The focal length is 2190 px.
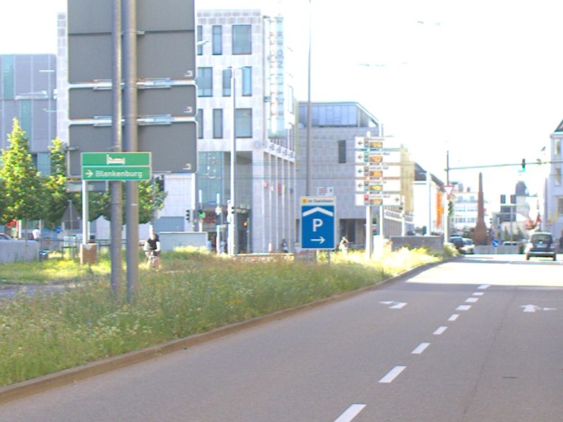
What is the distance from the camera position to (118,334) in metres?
25.0

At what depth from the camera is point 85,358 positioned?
2242 centimetres

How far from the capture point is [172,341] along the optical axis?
26.8 m

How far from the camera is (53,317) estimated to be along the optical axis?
26971 millimetres

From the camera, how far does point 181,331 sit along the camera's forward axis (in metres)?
27.9

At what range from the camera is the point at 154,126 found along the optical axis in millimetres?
33340

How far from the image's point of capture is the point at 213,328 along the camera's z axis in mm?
30261

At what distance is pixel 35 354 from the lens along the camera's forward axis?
20.8 m

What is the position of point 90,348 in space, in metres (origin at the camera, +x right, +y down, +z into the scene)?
(-2.04, 1.46, 23.27)

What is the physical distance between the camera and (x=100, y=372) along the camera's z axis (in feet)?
72.3
